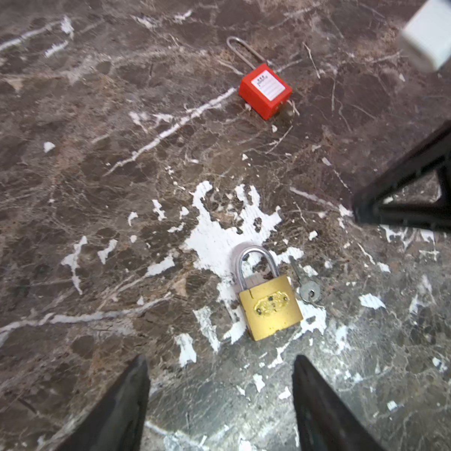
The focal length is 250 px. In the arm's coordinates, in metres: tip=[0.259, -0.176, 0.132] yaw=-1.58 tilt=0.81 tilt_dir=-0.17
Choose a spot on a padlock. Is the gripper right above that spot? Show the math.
Padlock: pixel (271, 309)
Spot straight below the gripper: (190, 341)
Error right in the picture ≈ 0.066 m
Error up in the picture ≈ 0.024 m
Picture right, in the arm's axes = (cos(yaw), sin(yaw)) = (cos(-1.58), sin(-1.58)) = (-0.009, -1.000)
Picture up, in the arm's axes = (-sin(yaw), cos(yaw)) = (1.000, -0.009)
Move = error right * picture right + error up * picture up = 0.066 * (-0.009, -1.000) + 0.024 * (1.000, -0.009) = (0.023, -0.066) m
New position = tip + move = (0.259, -0.176) + (0.023, -0.066) = (0.282, -0.242) m
Distance to move = sqrt(0.023^2 + (-0.066)^2) = 0.070 m
Lined up (within 0.02 m)? 0.070 >= 0.02, so no
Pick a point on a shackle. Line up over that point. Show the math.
Shackle: pixel (254, 248)
Spot straight below the gripper: (190, 341)
Error right in the picture ≈ 0.054 m
Error up in the picture ≈ 0.075 m
Picture right, in the arm's axes = (cos(yaw), sin(yaw)) = (cos(-1.58), sin(-1.58)) = (-0.009, -1.000)
Picture up, in the arm's axes = (-sin(yaw), cos(yaw)) = (1.000, -0.009)
Move = error right * picture right + error up * picture up = 0.054 * (-0.009, -1.000) + 0.075 * (1.000, -0.009) = (0.075, -0.055) m
New position = tip + move = (0.259, -0.176) + (0.075, -0.055) = (0.334, -0.231) m
Distance to move = sqrt(0.075^2 + (-0.055)^2) = 0.093 m
Already lined up (within 0.02 m)? 0.093 >= 0.02, so no
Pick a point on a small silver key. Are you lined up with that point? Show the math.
Small silver key: pixel (309, 288)
Spot straight below the gripper: (190, 341)
Error right in the picture ≈ 0.112 m
Error up in the picture ≈ 0.042 m
Picture right, in the arm's axes = (cos(yaw), sin(yaw)) = (cos(-1.58), sin(-1.58)) = (-0.009, -1.000)
Picture up, in the arm's axes = (-sin(yaw), cos(yaw)) = (1.000, -0.009)
Move = error right * picture right + error up * picture up = 0.112 * (-0.009, -1.000) + 0.042 * (1.000, -0.009) = (0.041, -0.112) m
New position = tip + move = (0.259, -0.176) + (0.041, -0.112) = (0.300, -0.288) m
Distance to move = sqrt(0.041^2 + (-0.112)^2) = 0.119 m
Lined up (within 0.02 m)? 0.119 >= 0.02, so no
